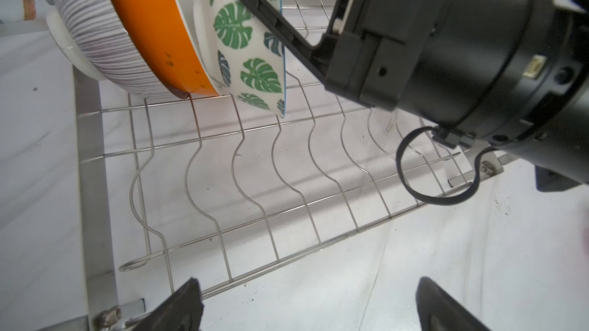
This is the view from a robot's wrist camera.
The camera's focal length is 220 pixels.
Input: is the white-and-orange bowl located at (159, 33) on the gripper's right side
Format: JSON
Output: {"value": false}
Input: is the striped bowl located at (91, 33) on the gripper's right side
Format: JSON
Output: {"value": false}
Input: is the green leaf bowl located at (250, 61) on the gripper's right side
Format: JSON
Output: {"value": false}
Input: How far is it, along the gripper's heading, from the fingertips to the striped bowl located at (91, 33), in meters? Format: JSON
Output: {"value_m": 0.099}
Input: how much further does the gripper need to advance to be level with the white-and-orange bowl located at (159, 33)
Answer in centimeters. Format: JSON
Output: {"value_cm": 11.1}
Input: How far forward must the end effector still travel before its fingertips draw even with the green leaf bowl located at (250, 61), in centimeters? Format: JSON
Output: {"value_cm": 9.2}
